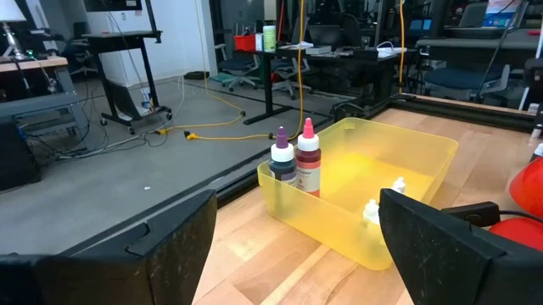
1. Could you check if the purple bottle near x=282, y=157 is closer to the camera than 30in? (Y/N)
Y.
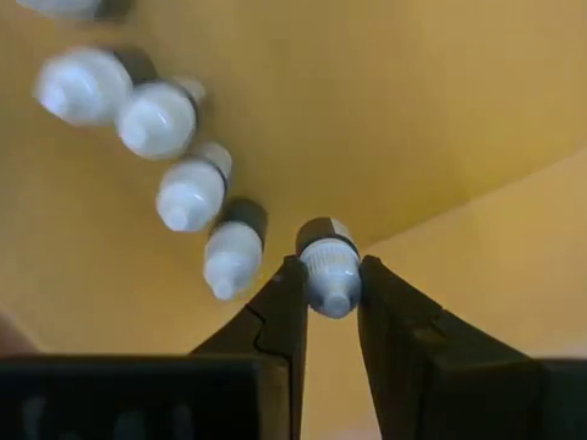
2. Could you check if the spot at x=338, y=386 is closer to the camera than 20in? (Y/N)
Y.
